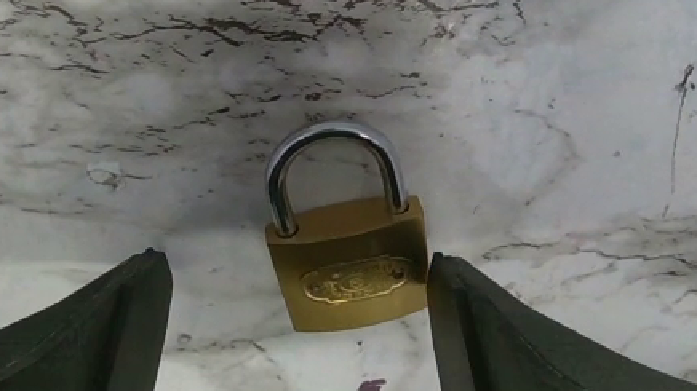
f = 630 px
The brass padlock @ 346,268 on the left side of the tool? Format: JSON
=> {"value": false}
